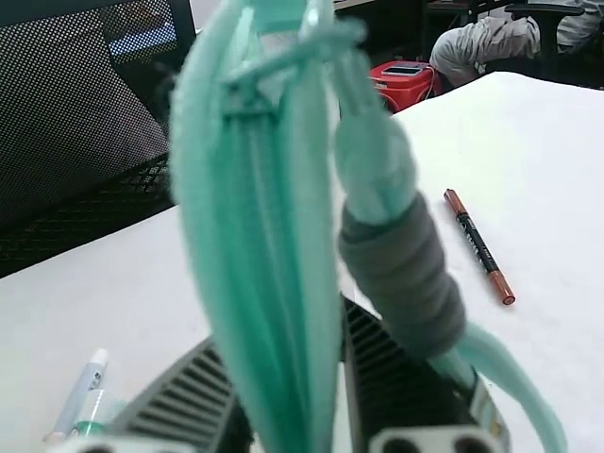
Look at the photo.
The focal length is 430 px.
Q: how far is the point at (58, 427) from the brown pen at (478, 245) in real life
Report lengths in cm.
A: 30.3
Q: At what distance from the camera does the brown pen at (478, 245) appear in cm?
A: 32.7
Q: So how far away from us is the point at (89, 90) in this picture in cm?
A: 62.9
Q: Do you think the point at (497, 247) or the point at (84, 222) is closer to the camera?
A: point at (497, 247)
